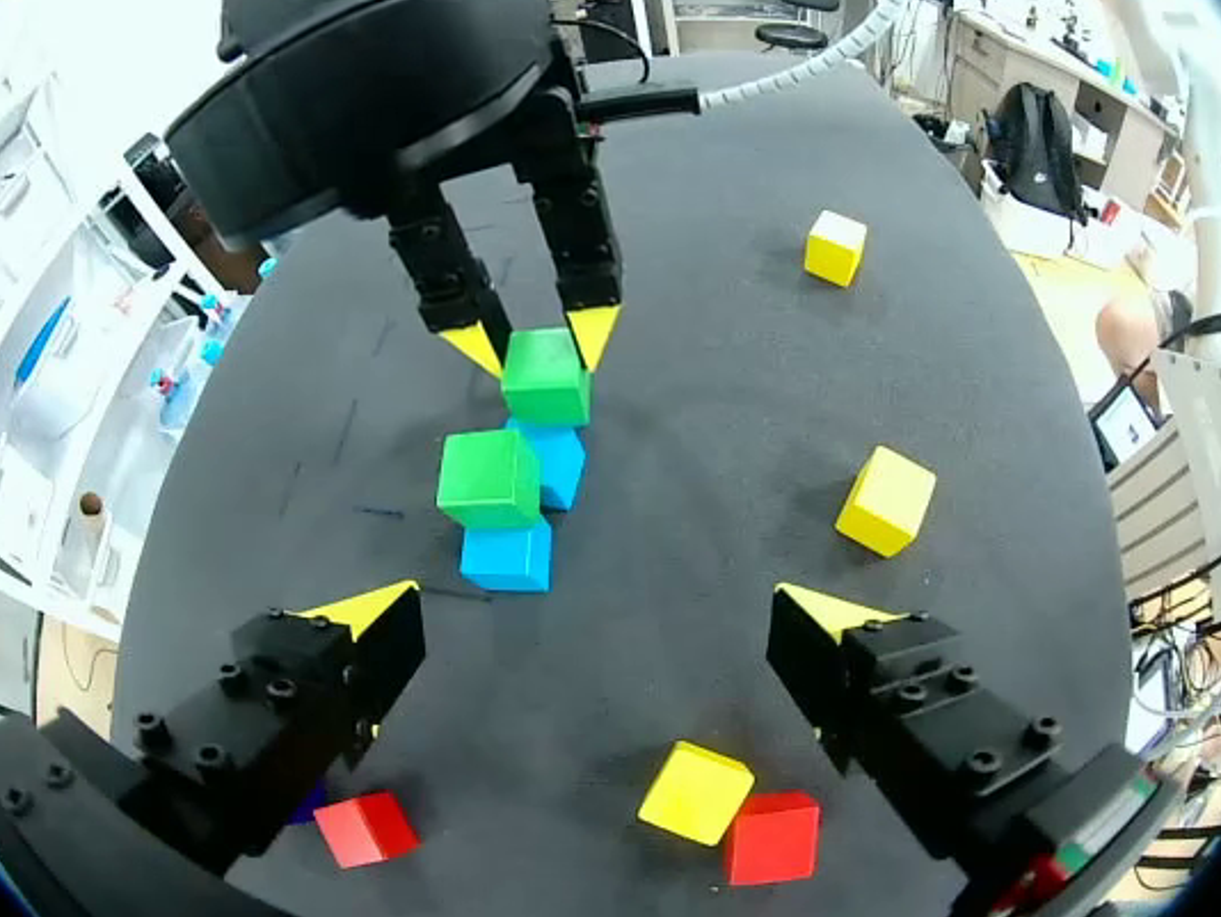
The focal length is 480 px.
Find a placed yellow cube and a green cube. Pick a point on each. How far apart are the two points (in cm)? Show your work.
Placed yellow cube: pixel (888, 497), depth ≈ 16.1 cm
Green cube: pixel (488, 467), depth ≈ 17.0 cm
Gap across the image ≈ 15.4 cm
Depth gap = 17.0 − 16.1 = 0.9 cm
Distance = √(gap across the image² + depth gap²) = √(15.4² + 0.9²) = 15.4 cm
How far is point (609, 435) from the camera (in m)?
0.236
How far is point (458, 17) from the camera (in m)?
0.052
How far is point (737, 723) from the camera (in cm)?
15.6
